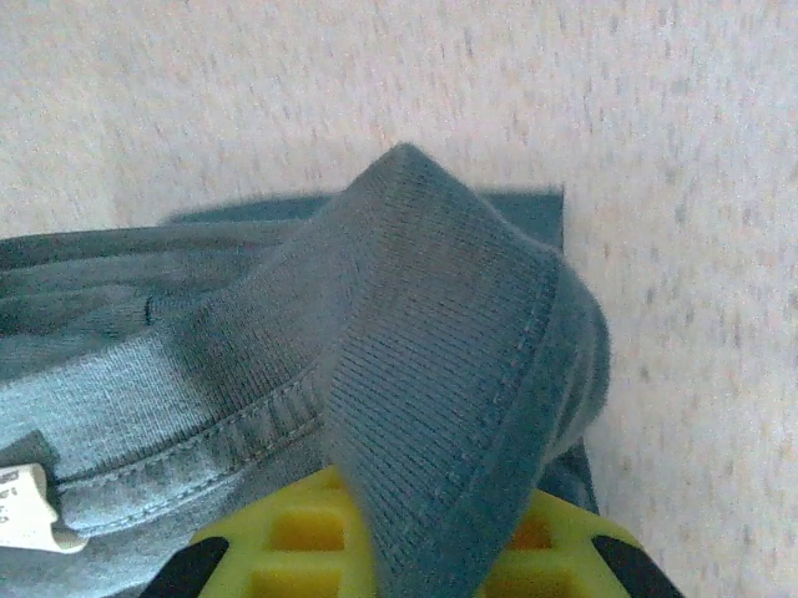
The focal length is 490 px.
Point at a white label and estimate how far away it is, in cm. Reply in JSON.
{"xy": [19, 505], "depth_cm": 12.3}
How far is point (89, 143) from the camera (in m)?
0.34
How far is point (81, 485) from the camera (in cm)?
12.5
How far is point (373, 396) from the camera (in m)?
0.07
